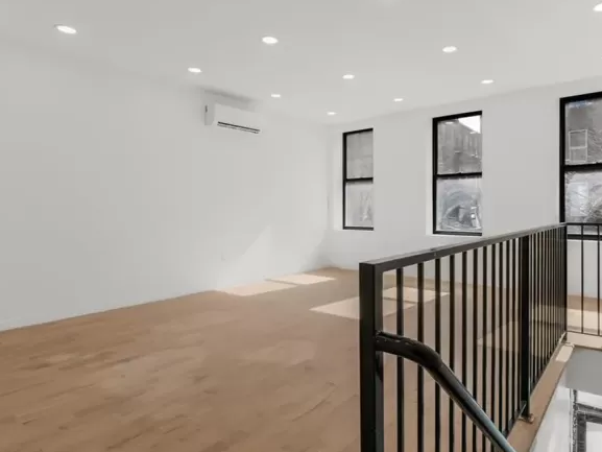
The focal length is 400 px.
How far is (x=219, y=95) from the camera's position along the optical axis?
5.58m

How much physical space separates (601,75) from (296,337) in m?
4.63

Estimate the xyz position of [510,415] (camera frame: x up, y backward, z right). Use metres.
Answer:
(-0.99, -2.00, 1.10)

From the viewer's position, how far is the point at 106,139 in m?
4.57

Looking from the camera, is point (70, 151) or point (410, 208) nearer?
point (70, 151)

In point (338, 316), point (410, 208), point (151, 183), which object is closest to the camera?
point (338, 316)

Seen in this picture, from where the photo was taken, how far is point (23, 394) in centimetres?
256

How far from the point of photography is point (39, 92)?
4.09 meters

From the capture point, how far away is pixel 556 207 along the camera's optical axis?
4.85 m

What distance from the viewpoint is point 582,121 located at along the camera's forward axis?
474 centimetres

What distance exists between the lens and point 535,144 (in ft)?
16.4

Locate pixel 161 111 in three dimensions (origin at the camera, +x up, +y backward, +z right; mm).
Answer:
(1409, -5015, -1698)

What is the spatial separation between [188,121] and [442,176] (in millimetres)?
3845

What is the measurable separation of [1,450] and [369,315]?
2006 millimetres

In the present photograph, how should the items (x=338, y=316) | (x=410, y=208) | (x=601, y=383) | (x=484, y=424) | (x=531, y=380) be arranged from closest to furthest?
1. (x=484, y=424)
2. (x=531, y=380)
3. (x=601, y=383)
4. (x=338, y=316)
5. (x=410, y=208)

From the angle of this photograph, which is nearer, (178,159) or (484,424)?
(484,424)

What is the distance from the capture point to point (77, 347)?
3402mm

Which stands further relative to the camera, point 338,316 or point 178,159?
point 178,159

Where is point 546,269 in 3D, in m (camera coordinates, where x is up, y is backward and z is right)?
(-0.30, -2.61, 1.69)

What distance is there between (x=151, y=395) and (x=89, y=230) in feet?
8.54

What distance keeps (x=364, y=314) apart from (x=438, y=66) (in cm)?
404

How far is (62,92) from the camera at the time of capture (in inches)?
167

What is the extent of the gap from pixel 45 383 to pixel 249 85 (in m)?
3.81
